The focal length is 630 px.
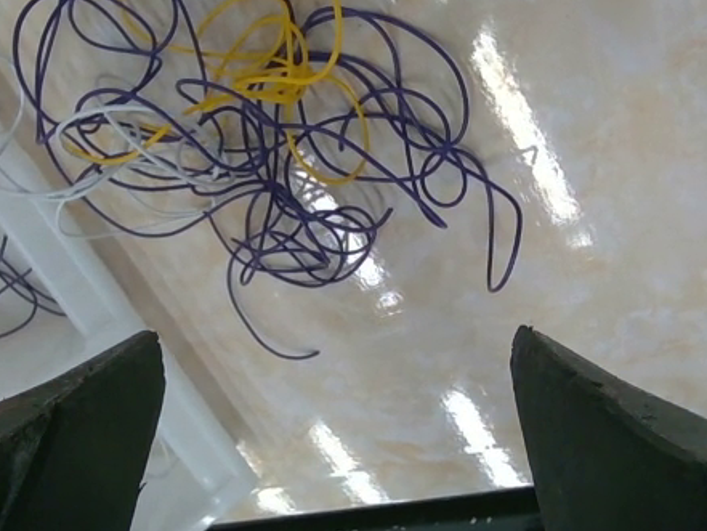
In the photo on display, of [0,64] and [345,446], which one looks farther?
[345,446]

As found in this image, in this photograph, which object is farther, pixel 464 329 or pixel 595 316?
pixel 464 329

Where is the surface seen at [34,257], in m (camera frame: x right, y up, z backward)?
(-0.157, 0.004, -0.308)

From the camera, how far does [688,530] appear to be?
0.243ft

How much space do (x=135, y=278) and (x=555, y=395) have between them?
11.41 inches

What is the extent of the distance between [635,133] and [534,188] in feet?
0.140

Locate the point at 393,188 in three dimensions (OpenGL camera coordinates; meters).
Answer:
(0.018, 0.034, -0.276)

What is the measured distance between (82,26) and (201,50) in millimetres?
60

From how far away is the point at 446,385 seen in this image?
0.329m

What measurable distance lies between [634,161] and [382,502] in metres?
0.265

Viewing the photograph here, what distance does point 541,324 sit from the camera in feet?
0.951

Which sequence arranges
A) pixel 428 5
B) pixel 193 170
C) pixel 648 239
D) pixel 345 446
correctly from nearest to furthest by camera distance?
pixel 428 5 → pixel 648 239 → pixel 193 170 → pixel 345 446

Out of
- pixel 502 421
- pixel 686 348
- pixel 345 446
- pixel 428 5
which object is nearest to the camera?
pixel 428 5

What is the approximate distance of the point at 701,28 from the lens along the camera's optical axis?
0.206 meters

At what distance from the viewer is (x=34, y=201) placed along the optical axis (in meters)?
0.303

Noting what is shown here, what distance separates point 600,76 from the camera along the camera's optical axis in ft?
0.735

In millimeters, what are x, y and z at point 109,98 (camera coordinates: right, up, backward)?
(-116, 80, -298)

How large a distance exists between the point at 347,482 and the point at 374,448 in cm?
4.2

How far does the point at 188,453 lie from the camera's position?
36.2 centimetres

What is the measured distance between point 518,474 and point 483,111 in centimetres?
20.7

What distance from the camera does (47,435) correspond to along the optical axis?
0.090 m

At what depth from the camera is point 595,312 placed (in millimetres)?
277
